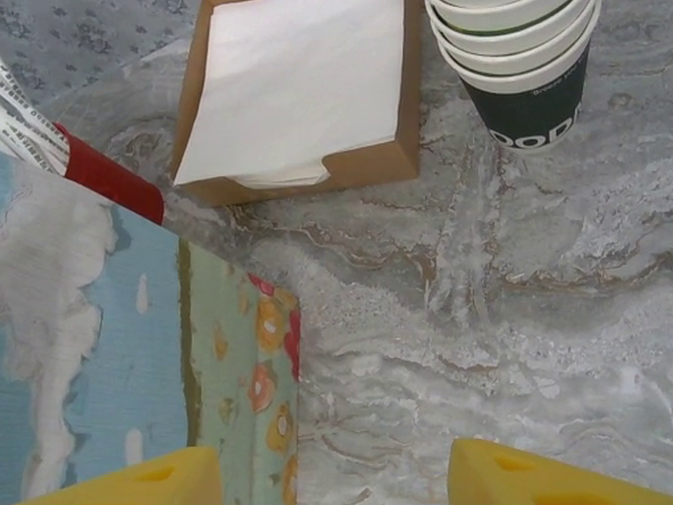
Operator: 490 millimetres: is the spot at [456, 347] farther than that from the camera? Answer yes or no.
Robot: No
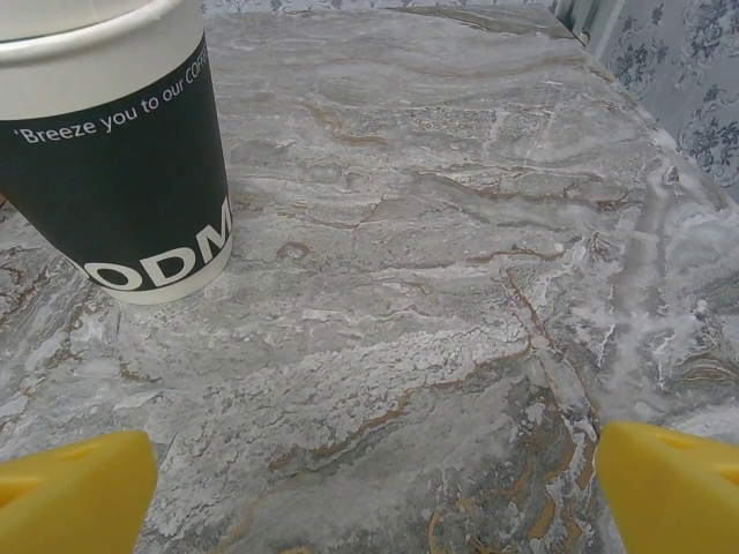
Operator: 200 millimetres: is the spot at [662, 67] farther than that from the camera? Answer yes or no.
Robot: Yes
